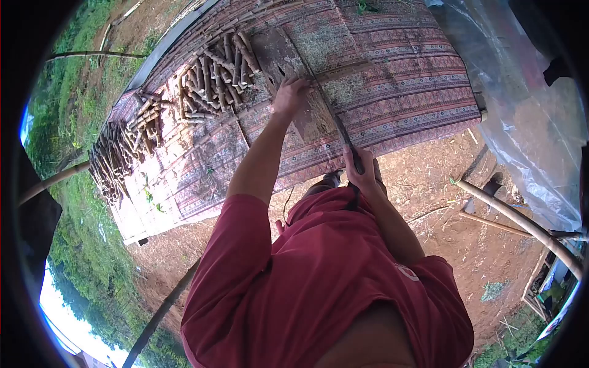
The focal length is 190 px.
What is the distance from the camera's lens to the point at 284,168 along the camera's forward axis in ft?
2.041

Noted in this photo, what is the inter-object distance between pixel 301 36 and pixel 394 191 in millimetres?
1229

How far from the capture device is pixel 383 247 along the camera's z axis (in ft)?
1.092

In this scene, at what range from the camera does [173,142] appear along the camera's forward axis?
62.0 centimetres

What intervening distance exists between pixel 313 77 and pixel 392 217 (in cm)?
44.8

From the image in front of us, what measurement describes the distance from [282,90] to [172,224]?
0.798 metres

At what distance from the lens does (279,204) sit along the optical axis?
1.440 metres

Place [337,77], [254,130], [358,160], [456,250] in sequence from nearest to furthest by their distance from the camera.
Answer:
[358,160], [337,77], [254,130], [456,250]

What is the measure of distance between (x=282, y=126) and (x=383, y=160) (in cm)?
103.4

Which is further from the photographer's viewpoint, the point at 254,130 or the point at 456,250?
the point at 456,250

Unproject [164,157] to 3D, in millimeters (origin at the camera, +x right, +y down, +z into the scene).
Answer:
(-621, -136, 658)

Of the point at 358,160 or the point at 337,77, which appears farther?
the point at 337,77

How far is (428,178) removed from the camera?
126.5 cm

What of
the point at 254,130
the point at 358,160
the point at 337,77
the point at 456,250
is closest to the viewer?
the point at 358,160

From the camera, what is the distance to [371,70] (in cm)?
48.0

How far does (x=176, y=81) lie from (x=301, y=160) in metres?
0.606

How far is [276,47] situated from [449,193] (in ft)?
5.386

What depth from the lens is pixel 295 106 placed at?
0.466m

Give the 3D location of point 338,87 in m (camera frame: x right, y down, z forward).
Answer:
(0.101, -0.308, 0.515)

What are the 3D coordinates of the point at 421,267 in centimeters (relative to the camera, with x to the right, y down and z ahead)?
(23.6, 16.3, 30.8)

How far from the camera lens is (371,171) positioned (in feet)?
1.473

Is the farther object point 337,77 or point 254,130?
point 254,130

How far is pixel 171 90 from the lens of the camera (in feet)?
1.825
